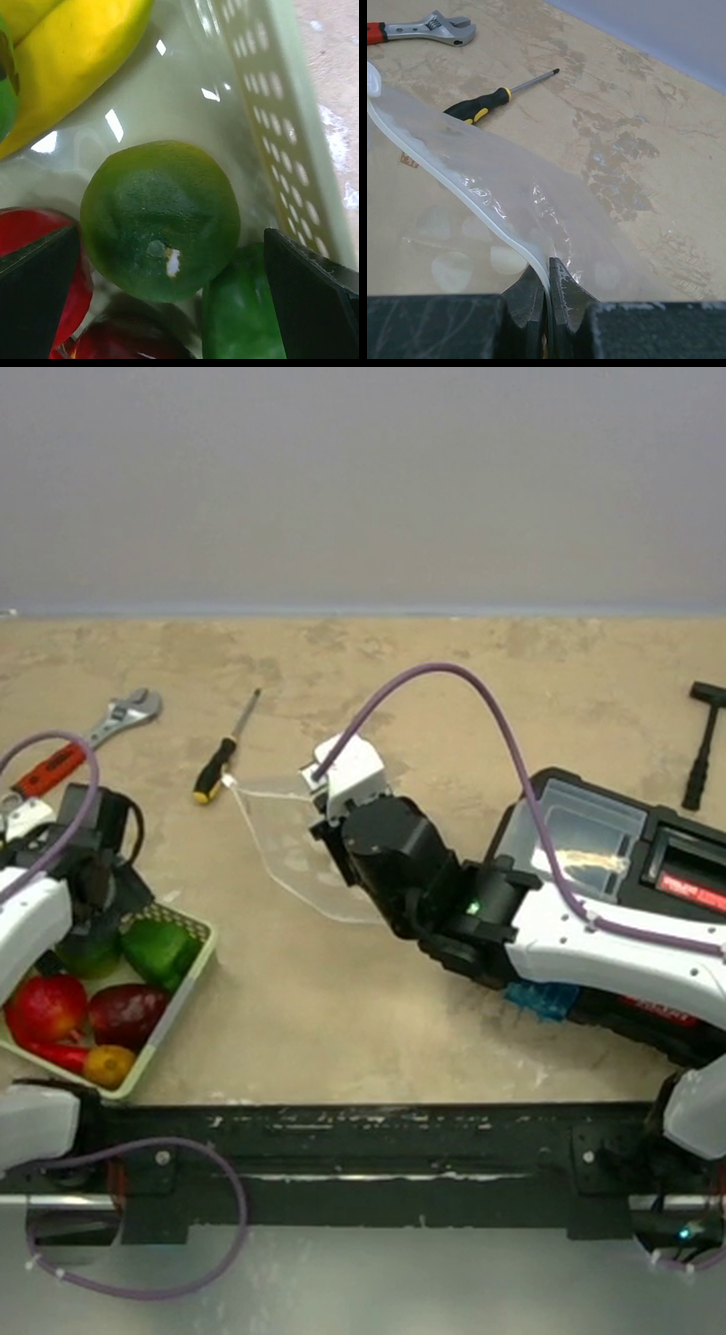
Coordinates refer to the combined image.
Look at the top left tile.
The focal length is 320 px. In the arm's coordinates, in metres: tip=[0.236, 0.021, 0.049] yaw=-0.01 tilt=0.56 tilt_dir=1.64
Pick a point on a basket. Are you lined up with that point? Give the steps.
Basket: at (164, 90)
Going straight down, the gripper lands at: (169, 234)
Gap right in the image ≈ -0.006 m
Gap up in the image ≈ 0.063 m
Image right, in the arm's axes = (cos(yaw), sin(yaw)) = (cos(-0.01), sin(-0.01)) = (1.000, -0.010)
Image up, in the arm's axes = (-sin(yaw), cos(yaw)) = (0.010, 1.000)
Move = gap right × image right + gap up × image up = -0.006 × (1.000, -0.010) + 0.063 × (0.010, 1.000) = (-0.005, 0.063) m
Goal = tip + move = (0.236, 0.021) + (-0.005, 0.063) = (0.231, 0.084) m
Length of the move = √((-0.005)² + 0.063²) = 0.063 m
Lined up (within 0.02 m)? 0.063 ≥ 0.02, so no
